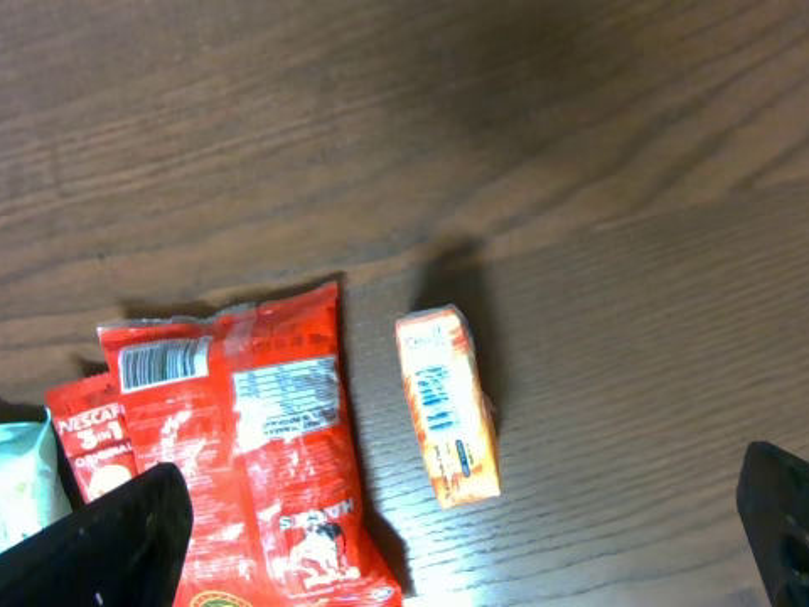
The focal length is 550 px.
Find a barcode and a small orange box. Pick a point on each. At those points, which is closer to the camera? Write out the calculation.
Barcode: at (169, 361), depth ≈ 23.6 cm
Small orange box: at (442, 386), depth ≈ 20.7 cm
Comparison: 20.7 < 23.6
Answer: small orange box
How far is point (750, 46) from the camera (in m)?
0.251
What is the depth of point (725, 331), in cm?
25.3
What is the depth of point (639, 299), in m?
0.255
